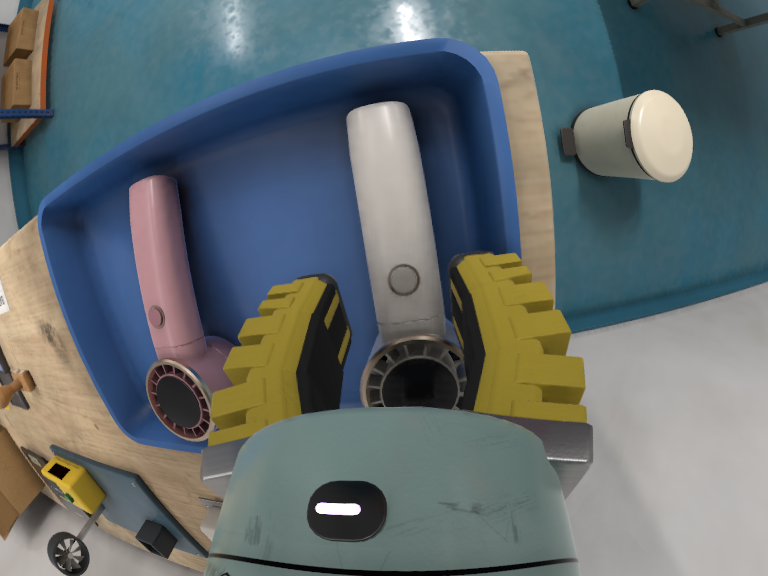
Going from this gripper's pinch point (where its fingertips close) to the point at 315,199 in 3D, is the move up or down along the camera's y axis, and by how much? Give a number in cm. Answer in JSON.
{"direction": "up", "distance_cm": 5.7}

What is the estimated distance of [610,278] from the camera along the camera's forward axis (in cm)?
106.7

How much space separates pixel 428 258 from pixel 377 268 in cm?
2.2

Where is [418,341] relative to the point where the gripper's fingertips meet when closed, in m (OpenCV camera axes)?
(0.010, 0.012, 0.017)

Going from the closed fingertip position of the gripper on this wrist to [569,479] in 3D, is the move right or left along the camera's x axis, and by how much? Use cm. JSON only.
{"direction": "right", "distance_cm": 3.0}

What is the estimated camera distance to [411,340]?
0.443 ft

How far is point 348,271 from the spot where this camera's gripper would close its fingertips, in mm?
69

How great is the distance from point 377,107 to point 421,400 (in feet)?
0.422

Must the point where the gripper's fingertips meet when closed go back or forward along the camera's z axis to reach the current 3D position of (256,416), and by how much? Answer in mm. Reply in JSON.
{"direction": "back", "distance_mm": 50}

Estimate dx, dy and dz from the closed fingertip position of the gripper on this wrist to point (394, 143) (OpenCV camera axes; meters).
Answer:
(0.000, -0.070, 0.010)

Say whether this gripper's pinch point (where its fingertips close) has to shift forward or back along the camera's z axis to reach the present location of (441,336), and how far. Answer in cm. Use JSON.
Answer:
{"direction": "forward", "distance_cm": 2.2}

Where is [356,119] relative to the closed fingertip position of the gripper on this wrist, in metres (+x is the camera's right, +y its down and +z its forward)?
(-0.016, -0.082, 0.011)

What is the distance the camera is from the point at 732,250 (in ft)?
3.144

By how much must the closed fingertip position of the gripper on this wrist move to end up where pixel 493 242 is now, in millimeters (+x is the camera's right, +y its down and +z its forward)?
(46, -31, 28)

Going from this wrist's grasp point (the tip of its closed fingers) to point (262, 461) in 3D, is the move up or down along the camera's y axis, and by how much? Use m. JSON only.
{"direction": "down", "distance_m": 0.016}

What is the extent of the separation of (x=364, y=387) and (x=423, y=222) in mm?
75

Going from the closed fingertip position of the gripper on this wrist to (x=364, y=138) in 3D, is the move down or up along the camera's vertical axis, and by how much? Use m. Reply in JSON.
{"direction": "up", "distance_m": 0.073}

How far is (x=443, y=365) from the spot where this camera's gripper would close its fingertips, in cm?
3.6

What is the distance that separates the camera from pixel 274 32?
2.816 feet

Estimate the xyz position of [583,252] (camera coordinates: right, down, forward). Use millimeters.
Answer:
(725, -129, 1045)
